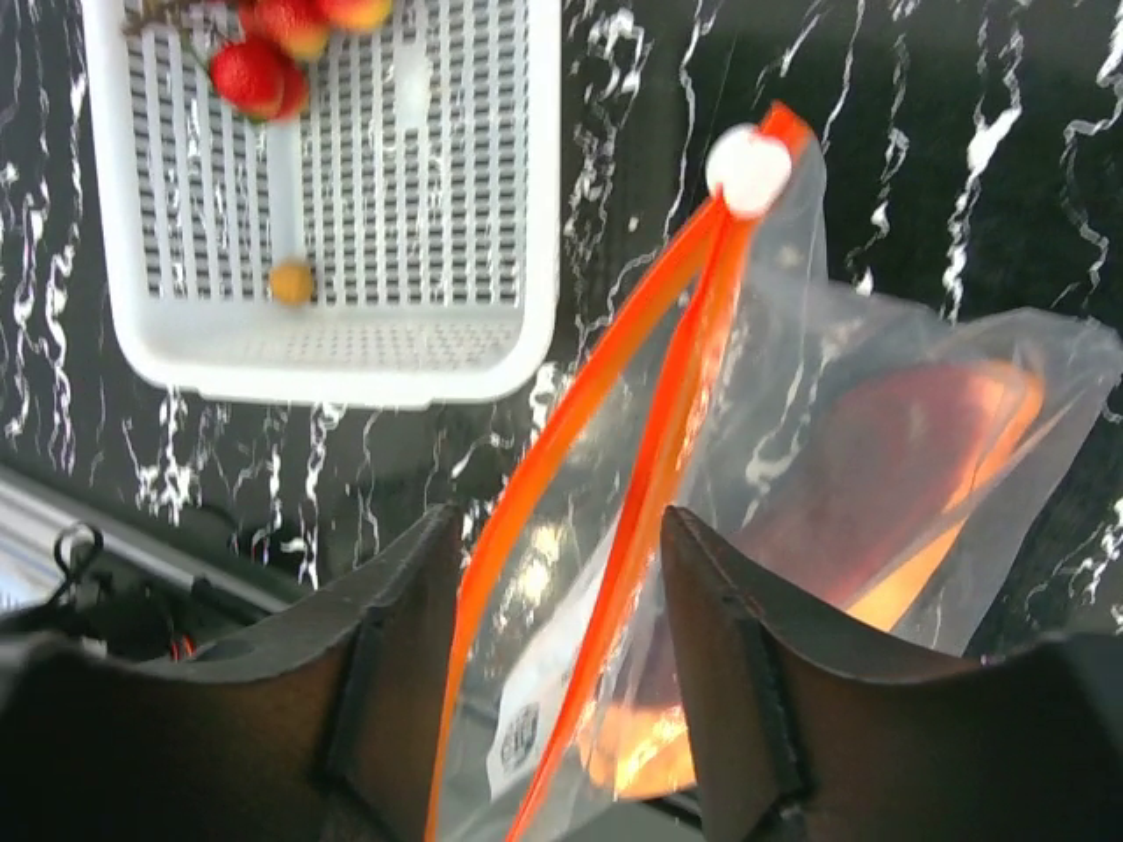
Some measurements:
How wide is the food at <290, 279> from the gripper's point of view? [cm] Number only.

2.6

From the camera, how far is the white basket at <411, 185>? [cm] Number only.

41.5

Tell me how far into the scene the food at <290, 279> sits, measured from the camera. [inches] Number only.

16.9

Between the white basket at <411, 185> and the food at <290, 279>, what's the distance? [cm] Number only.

9.7

